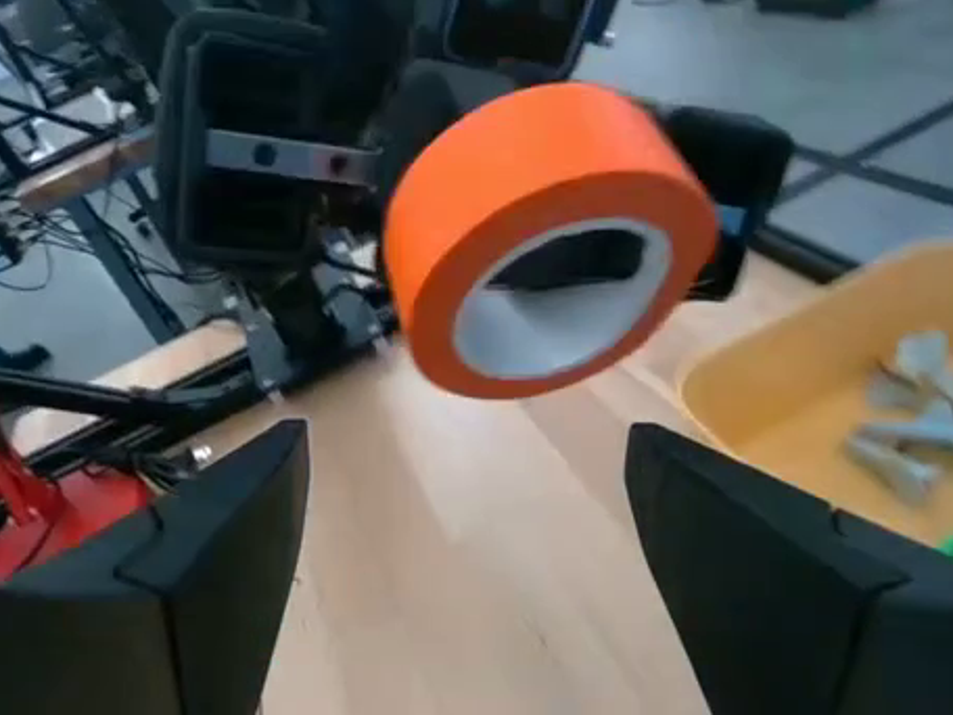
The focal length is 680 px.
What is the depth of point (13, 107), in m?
1.929
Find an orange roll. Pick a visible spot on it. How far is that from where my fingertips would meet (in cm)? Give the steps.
Where the fingertips would meet: pixel (476, 451), depth ≈ 10.9 cm
Orange roll: pixel (554, 164), depth ≈ 11.1 cm
Ahead = object depth − fingertip depth = 11.1 − 10.9 = 0.2 cm
Right of the fingertips ≈ 1.3 cm
Down from the fingertips ≈ -4.7 cm
Distance = √(ahead² + right² + down²) = √(0.2² + 1.3² + (-4.7)²) = 4.9 cm
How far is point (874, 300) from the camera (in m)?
0.399
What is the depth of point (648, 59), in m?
3.233
